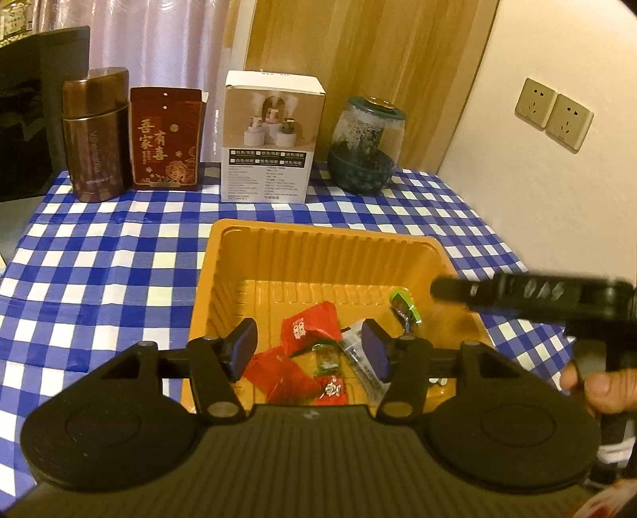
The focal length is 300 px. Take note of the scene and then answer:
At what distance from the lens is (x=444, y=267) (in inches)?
12.74

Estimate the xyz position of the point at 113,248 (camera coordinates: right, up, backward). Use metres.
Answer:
(-0.250, 0.005, -0.318)

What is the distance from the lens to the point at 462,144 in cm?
61.8

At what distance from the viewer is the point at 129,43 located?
843 millimetres

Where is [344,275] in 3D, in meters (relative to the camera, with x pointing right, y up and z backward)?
(0.040, -0.028, -0.355)

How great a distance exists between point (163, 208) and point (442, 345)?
1.351 feet

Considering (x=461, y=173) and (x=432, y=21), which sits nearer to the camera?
(x=432, y=21)

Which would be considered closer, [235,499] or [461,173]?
[235,499]

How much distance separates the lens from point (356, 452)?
48mm

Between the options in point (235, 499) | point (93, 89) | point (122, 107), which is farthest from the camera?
point (122, 107)

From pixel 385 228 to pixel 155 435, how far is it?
17.98 inches

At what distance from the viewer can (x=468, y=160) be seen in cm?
61.0

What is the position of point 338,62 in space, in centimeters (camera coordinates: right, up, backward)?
(5.0, 34.2, -45.5)

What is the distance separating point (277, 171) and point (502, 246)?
463 mm

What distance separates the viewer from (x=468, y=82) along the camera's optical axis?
538 millimetres

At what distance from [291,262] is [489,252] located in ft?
1.28

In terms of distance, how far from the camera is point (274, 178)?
432 millimetres

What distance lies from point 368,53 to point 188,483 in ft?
1.96

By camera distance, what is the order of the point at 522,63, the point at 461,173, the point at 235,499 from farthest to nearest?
the point at 461,173, the point at 522,63, the point at 235,499

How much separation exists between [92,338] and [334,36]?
1.834 feet

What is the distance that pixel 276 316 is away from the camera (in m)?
0.31

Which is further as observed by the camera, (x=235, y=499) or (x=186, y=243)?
(x=186, y=243)

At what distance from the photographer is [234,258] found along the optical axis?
315 millimetres
